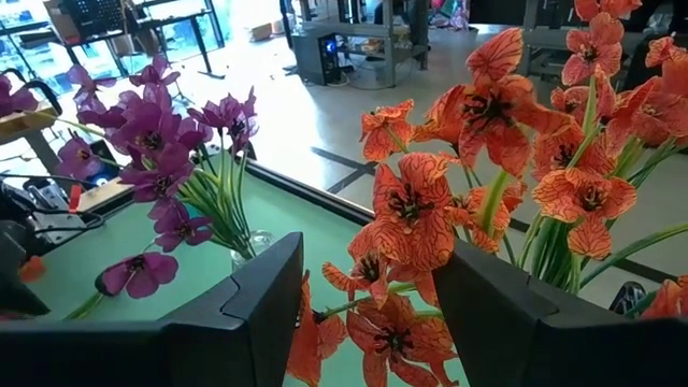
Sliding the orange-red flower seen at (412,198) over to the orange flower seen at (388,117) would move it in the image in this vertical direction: up.
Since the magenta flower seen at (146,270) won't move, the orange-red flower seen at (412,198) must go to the left in the image to meet it.
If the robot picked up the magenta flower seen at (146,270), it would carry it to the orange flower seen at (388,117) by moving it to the right in the frame.
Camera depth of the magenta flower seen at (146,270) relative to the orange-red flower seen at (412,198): farther.
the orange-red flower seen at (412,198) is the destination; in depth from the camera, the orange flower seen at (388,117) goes closer
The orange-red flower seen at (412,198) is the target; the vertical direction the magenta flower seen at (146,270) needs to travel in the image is up.
